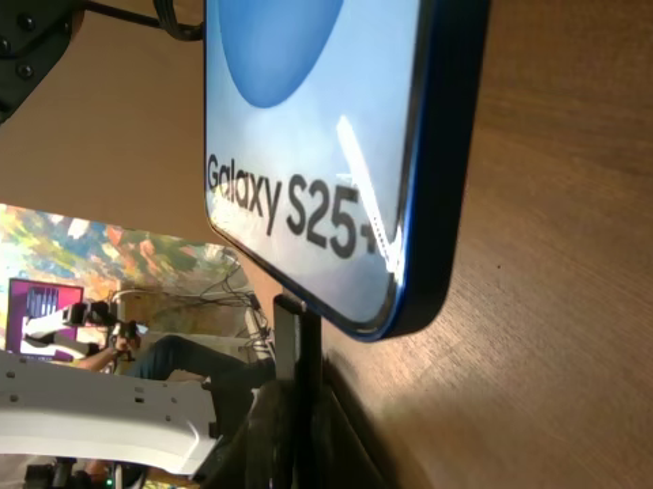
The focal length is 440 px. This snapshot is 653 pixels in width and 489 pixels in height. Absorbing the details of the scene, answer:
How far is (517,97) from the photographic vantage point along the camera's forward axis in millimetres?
368

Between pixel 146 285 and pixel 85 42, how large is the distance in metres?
2.002

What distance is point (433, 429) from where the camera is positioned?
37.8 cm

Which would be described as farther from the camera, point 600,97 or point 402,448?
point 402,448

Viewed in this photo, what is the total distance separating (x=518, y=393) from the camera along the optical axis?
32.0cm

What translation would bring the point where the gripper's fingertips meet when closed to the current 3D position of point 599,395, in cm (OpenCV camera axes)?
(17.1, 5.8, 18.1)

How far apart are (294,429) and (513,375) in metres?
0.293

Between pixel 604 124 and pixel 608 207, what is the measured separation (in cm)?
5.9

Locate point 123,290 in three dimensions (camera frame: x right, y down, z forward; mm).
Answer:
(-1137, 254, 2407)

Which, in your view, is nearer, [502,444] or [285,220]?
[285,220]

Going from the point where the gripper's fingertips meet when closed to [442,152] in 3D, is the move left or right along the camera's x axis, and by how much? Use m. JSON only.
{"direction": "right", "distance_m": 0.017}

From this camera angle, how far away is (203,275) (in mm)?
2540

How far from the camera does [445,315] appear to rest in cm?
38.9

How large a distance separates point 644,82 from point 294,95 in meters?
0.315

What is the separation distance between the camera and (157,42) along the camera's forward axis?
68.0 cm

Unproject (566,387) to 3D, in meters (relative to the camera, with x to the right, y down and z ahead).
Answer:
(0.156, 0.093, 0.293)

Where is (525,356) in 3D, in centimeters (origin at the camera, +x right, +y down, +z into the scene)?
(14.2, 8.0, 32.1)

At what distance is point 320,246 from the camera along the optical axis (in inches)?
2.38

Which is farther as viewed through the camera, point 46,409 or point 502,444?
point 502,444

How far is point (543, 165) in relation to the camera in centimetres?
33.6

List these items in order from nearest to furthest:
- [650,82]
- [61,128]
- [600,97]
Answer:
[650,82]
[600,97]
[61,128]

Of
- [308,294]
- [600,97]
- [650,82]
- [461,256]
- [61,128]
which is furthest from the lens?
[61,128]

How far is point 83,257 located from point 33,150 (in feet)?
5.860

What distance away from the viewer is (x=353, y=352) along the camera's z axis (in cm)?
49.1

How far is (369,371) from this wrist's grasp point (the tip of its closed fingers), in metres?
0.384

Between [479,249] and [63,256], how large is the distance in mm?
2365

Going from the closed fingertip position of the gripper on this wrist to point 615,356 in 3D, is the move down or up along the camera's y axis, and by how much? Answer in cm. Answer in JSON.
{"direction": "down", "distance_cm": 3.3}
